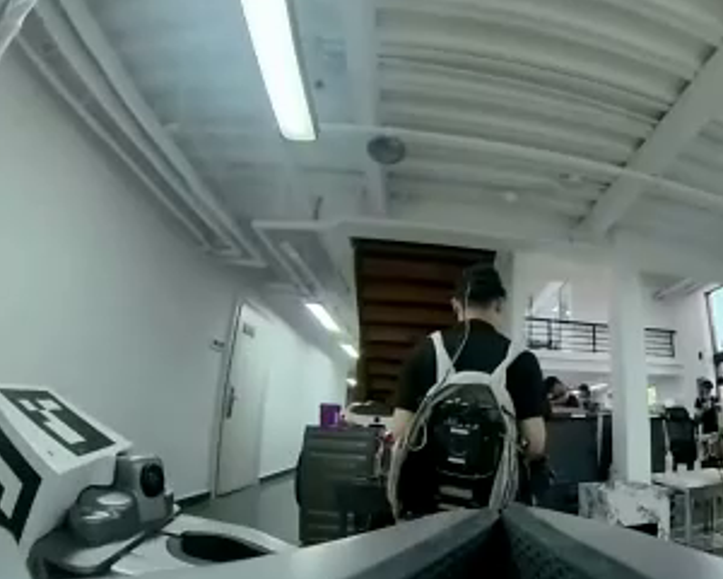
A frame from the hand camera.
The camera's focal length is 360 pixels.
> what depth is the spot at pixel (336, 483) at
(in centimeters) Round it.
about 184 centimeters
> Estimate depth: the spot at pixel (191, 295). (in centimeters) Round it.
about 337 centimeters
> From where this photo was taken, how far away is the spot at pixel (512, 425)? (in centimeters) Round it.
about 88 centimeters
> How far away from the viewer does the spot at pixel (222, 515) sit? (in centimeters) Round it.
about 318 centimeters
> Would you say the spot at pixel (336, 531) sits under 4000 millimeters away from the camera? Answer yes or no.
yes
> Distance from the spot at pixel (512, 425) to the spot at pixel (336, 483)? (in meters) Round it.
about 1.28 meters
